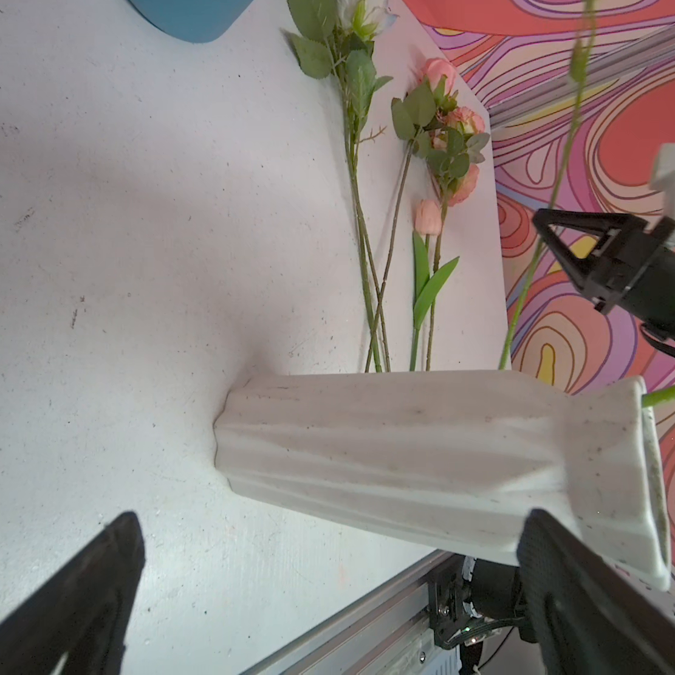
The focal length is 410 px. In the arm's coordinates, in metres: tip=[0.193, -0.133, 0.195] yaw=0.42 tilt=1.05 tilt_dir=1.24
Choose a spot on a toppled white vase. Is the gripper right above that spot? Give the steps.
Toppled white vase: pixel (423, 458)
Going straight down, the gripper lands at: (56, 462)
Error right in the picture ~ 0.088 m
Error up in the picture ~ 0.006 m
Picture right, in the arm's axes = (cos(yaw), sin(yaw)) = (cos(0.42), sin(0.42)) = (0.913, 0.408)
Picture up, in the arm's axes = (-sin(yaw), cos(yaw)) = (-0.408, 0.913)
Move = error right * picture right + error up * picture up = 0.088 * (0.913, 0.408) + 0.006 * (-0.408, 0.913) = (0.078, 0.041) m
Target = tip + move = (0.193, -0.133) + (0.078, 0.041) = (0.271, -0.092) m
Distance to move = sqrt(0.078**2 + 0.041**2) = 0.088 m
Lined up (within 0.02 m)? 0.088 >= 0.02, so no
